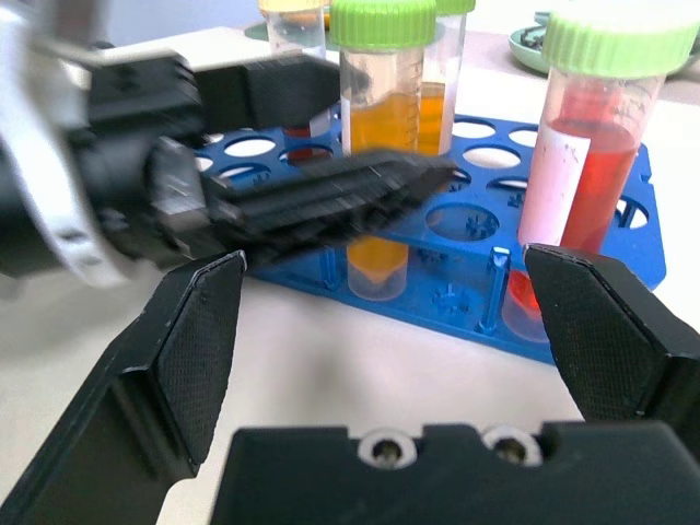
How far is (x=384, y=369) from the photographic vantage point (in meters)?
0.17

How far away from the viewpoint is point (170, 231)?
0.354 ft

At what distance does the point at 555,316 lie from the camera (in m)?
0.09

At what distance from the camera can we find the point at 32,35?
3.88 inches

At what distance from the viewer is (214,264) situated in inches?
3.46

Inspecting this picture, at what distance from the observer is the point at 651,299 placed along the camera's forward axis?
7.2cm

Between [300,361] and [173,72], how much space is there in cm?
11.2

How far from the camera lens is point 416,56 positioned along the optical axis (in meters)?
0.13

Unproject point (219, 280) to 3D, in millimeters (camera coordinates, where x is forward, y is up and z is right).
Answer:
(88, -4, -26)

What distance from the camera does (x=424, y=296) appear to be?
0.19 meters

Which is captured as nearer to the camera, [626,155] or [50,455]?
[50,455]

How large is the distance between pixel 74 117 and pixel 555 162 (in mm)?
131

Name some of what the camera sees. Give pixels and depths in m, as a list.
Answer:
- red tube (588, 152): 0.120 m

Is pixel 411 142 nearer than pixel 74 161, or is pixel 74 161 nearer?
pixel 74 161

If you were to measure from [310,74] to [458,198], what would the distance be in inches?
3.12

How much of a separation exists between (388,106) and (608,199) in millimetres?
72

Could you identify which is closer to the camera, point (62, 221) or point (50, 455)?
point (50, 455)

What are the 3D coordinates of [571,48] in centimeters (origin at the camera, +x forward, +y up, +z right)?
(10.4, 5.1, 5.5)
